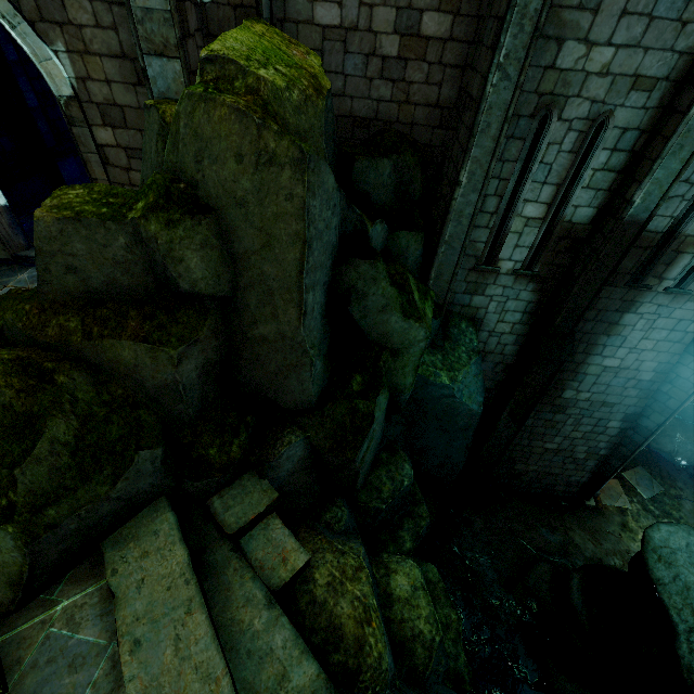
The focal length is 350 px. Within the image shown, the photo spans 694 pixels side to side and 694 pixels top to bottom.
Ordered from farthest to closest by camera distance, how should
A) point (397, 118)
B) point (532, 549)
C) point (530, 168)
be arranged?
point (532, 549)
point (397, 118)
point (530, 168)

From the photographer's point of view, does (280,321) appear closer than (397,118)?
Yes

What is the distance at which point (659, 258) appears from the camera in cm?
744

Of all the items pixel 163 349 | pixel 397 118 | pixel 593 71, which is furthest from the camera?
pixel 397 118

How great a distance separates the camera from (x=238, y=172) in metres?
4.09

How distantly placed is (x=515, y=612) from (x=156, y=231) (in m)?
13.2

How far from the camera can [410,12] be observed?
5.89m

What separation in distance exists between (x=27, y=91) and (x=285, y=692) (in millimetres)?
14524

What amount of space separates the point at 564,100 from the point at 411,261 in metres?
3.54

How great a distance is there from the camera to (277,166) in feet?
13.2

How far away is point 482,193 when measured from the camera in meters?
6.28

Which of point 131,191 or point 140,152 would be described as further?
point 140,152

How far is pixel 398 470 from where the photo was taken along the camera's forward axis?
7043 millimetres

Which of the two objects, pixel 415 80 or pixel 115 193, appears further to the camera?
pixel 415 80

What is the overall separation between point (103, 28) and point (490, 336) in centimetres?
962

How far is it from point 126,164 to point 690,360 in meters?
13.8

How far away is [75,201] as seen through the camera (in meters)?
4.01

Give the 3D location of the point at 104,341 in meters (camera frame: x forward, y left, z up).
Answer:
(4.05, 2.83, 0.07)

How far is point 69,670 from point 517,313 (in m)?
9.66

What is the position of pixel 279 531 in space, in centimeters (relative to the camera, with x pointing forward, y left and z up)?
(485, 95, -258)

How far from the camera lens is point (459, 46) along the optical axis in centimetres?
613

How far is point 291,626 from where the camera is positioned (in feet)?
12.9

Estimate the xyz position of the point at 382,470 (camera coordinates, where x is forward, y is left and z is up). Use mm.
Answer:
(6984, -709, -2477)
